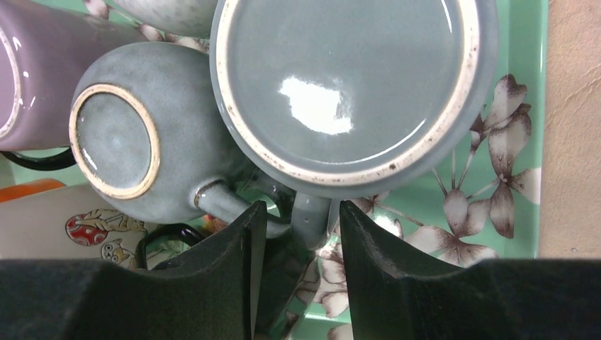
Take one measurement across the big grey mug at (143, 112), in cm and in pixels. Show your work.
True size ≈ 8.7 cm
Endpoints: (116, 49), (190, 219)
Apparent size = √((190 − 116)² + (219 − 49)²) = 185 px
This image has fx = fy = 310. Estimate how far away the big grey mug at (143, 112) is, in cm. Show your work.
Distance from the camera = focal length × true size / apparent size = 310 × 8.7 / 185 = 14.6 cm
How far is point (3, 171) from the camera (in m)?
0.299
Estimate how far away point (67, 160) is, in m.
0.243
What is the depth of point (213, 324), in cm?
6.4
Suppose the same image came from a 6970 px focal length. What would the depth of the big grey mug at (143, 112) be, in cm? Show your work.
Distance from the camera = focal length × true size / apparent size = 6970 × 8.7 / 185 = 327.8 cm
